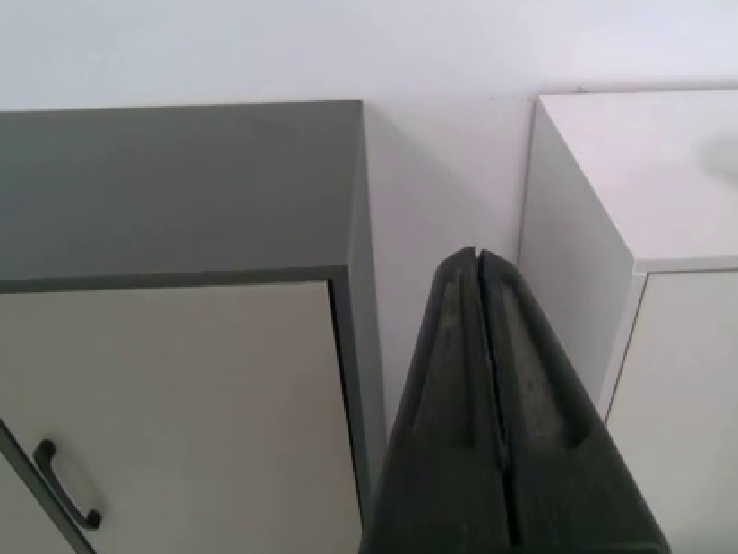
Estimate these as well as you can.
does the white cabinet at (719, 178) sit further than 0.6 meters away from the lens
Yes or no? No.
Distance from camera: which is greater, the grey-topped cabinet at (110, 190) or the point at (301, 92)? point at (301, 92)
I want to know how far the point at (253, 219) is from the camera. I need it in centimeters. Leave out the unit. 39.7
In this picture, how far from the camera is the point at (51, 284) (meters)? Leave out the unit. 0.363
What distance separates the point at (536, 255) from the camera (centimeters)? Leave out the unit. 58.5
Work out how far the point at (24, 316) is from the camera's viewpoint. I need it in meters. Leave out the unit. 0.376
